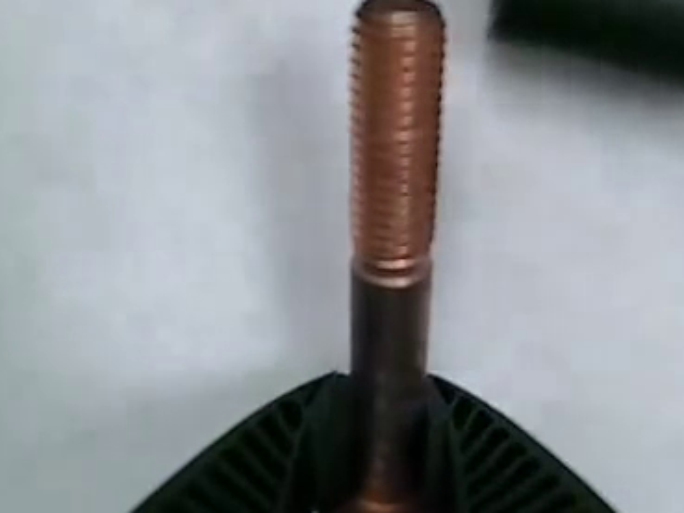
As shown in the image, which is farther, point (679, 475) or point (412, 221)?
point (679, 475)

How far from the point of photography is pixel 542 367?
0.416 feet

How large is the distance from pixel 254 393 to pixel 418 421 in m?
0.032

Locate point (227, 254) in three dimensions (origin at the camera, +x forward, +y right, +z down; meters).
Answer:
(0.125, -0.017, 0.000)

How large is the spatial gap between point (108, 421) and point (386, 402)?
5.2 centimetres

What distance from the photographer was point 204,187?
0.398ft

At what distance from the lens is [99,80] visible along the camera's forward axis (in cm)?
11.7

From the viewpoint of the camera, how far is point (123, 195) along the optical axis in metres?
0.123

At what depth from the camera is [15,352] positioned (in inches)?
5.32

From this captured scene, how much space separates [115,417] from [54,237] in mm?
31

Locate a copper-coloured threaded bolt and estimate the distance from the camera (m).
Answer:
(392, 206), 0.097 m

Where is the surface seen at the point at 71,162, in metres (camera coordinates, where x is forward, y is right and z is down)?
(0.122, -0.038, -0.013)

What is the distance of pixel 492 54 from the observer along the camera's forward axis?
11.0cm

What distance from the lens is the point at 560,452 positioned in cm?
13.2

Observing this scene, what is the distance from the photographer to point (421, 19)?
8.7 centimetres

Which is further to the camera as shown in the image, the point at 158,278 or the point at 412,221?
the point at 158,278

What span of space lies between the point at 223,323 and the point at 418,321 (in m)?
0.037
